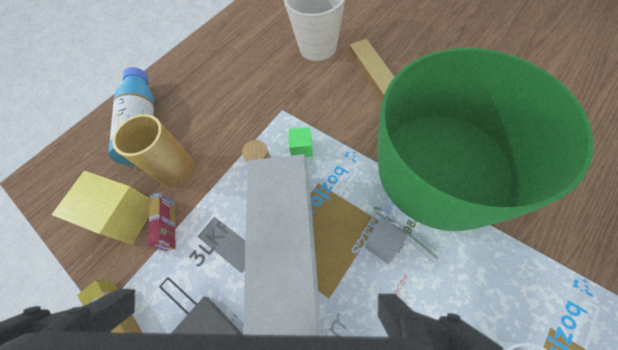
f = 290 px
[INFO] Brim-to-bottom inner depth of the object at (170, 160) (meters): 0.072
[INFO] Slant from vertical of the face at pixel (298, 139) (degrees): 90
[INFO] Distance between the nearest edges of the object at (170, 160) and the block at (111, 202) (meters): 0.022
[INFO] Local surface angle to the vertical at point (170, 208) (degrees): 0
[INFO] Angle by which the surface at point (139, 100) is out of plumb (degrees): 42
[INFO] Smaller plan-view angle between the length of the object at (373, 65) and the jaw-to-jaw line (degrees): 67
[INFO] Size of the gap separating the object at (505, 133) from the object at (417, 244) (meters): 0.013
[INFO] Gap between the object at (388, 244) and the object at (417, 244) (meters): 0.004
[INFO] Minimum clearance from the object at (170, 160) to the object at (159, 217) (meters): 0.022
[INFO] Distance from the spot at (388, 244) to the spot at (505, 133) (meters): 0.184
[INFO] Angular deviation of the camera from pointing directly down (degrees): 26
